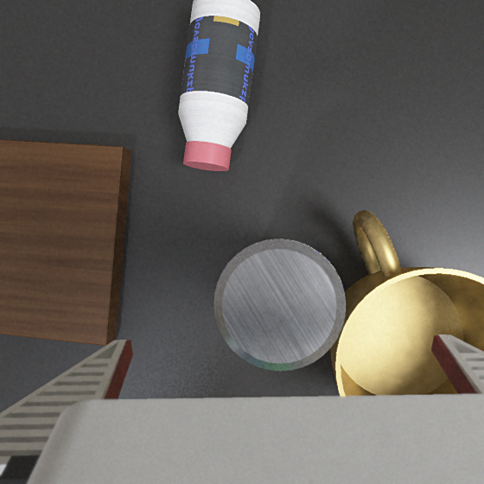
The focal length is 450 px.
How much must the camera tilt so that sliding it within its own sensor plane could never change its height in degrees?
Around 6 deg.
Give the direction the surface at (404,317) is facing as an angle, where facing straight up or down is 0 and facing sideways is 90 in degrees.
Around 0 deg.
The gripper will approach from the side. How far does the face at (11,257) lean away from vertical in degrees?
Around 90 deg.
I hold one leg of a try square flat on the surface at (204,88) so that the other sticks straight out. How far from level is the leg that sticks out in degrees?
Around 83 deg.
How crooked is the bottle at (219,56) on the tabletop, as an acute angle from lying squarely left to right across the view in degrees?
Around 82 deg.
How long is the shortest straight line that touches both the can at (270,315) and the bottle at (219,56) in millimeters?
Around 56 mm.
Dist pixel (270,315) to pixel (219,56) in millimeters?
Around 172 mm.
